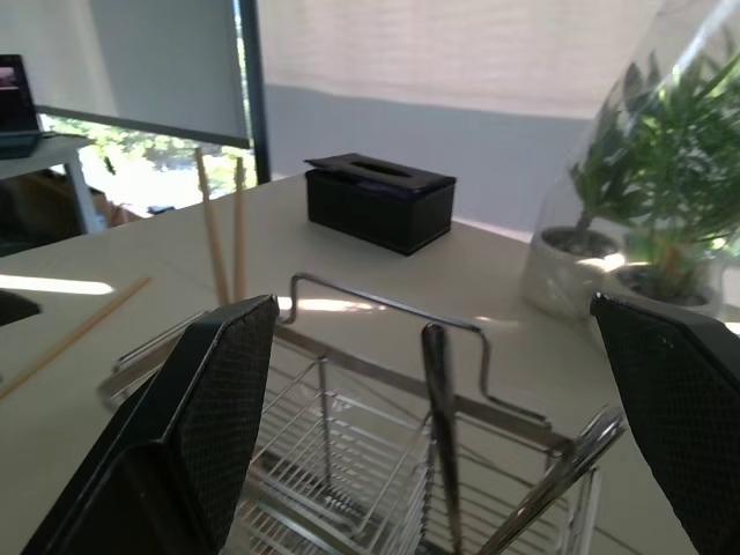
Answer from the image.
distance camera to pixel column 303, row 37 - 1.015 meters
shallower of pixel column 342, row 94 and pixel column 439, row 179 - pixel column 439, row 179
pixel column 697, row 195 camera range - 0.388 meters
relative depth pixel column 668, row 264 wrt pixel column 264, row 303 - 0.328 meters
pixel column 702, row 193 depth value - 0.386 meters
